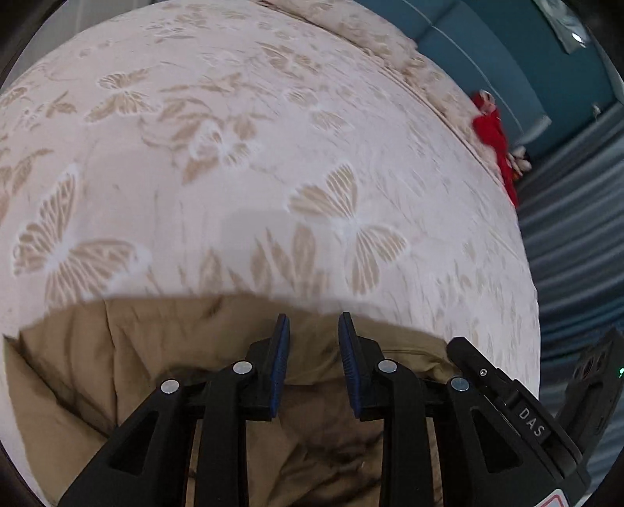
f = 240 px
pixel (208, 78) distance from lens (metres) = 0.22
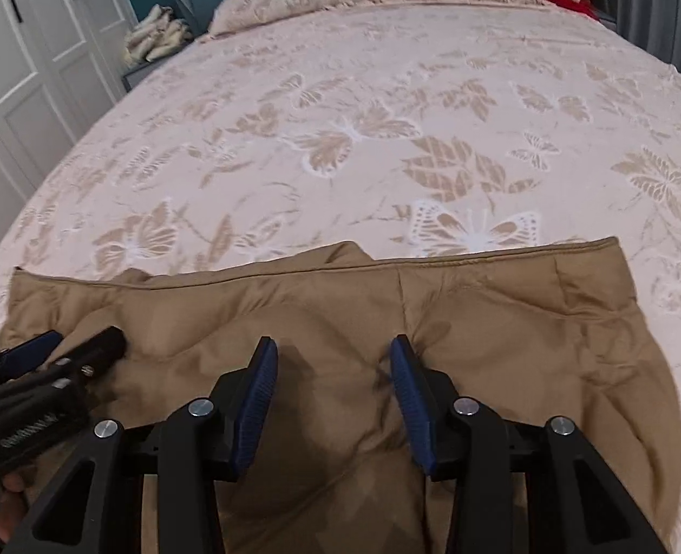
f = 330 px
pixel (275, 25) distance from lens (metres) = 0.93
